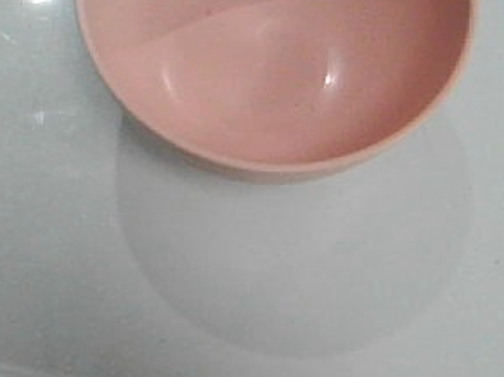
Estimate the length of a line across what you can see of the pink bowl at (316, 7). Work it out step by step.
True size ≈ 13.5 cm
Edges: (78, 7), (471, 7)
Apparent size = 471 - 78 = 393 px
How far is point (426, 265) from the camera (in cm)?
32.4
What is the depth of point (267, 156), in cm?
32.3
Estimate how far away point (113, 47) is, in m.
0.302
